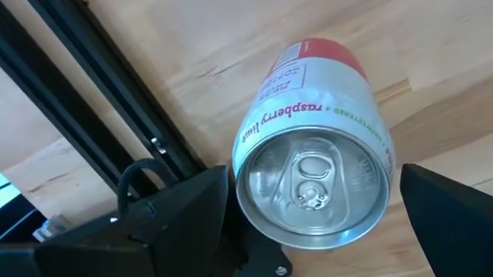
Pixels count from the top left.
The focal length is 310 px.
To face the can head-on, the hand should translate two millimetres left and eleven millimetres up.
